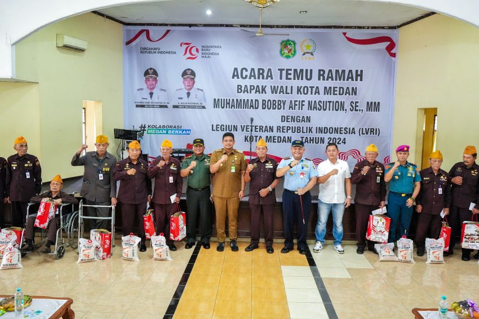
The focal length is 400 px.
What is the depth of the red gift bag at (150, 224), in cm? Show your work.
Opposite edges: (146, 210), (150, 238)
Real size ≈ 37.3 cm
Apparent size = √((150 - 146)² + (238 - 210)²) = 28 px
Distance from the camera = focal length × real size / apparent size = 400 × 37.3 / 28 = 532.9 cm
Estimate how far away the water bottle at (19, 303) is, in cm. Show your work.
Opposite edges: (19, 287), (18, 318)
Real size ≈ 21.6 cm
Apparent size = √((19 - 18)² + (318 - 287)²) = 31 px
Distance from the camera = focal length × real size / apparent size = 400 × 21.6 / 31 = 278.7 cm
